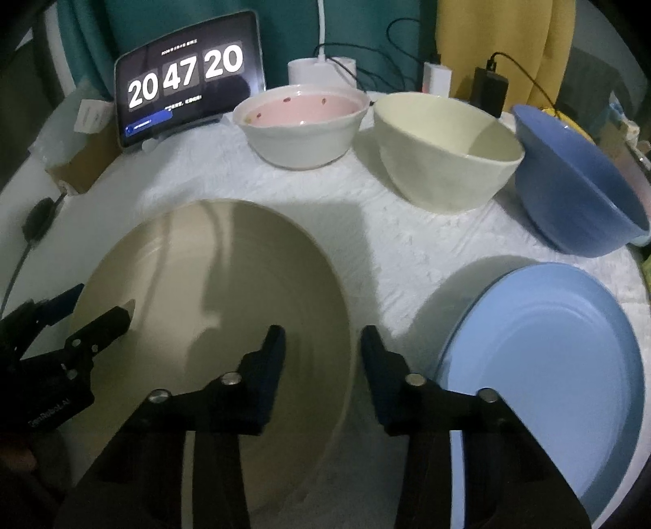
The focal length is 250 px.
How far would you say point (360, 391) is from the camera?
4.45 inches

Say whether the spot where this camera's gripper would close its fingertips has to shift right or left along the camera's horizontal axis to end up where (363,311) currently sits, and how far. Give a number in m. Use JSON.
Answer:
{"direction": "right", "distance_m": 0.022}

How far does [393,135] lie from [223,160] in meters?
0.18

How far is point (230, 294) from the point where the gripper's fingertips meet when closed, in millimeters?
61

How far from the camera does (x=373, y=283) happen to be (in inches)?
5.80

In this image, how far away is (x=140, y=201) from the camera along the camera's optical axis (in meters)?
0.21

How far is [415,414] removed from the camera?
6.3cm

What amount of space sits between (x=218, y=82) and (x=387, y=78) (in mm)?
254

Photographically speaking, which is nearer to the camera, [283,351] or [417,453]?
[417,453]

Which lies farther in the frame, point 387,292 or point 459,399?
point 387,292

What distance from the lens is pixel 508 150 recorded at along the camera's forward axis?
0.461ft

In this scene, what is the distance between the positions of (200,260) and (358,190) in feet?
0.43

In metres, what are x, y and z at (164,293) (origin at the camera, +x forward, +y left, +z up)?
(0.146, 0.107, -0.019)

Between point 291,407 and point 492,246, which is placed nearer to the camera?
point 291,407

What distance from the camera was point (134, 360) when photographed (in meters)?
0.12

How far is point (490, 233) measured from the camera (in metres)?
0.16

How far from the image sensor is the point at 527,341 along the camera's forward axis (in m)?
0.11

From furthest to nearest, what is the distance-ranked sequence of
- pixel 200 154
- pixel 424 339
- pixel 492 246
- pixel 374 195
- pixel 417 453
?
pixel 200 154, pixel 374 195, pixel 492 246, pixel 424 339, pixel 417 453

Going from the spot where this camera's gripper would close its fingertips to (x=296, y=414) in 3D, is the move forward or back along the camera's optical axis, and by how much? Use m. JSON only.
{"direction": "back", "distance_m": 0.025}

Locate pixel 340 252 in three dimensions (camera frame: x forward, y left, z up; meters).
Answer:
(0.162, -0.012, 0.008)

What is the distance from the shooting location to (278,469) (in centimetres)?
8.7

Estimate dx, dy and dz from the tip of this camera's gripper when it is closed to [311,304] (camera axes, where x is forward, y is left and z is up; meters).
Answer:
(0.000, 0.007, 0.016)

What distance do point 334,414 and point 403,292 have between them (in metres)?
0.08

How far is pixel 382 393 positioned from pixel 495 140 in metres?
0.21

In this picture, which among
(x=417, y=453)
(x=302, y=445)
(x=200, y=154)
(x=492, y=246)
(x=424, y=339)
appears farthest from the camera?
(x=200, y=154)

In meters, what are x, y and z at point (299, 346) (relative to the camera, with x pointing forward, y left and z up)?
(0.123, 0.012, -0.041)

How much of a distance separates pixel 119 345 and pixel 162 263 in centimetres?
7.0
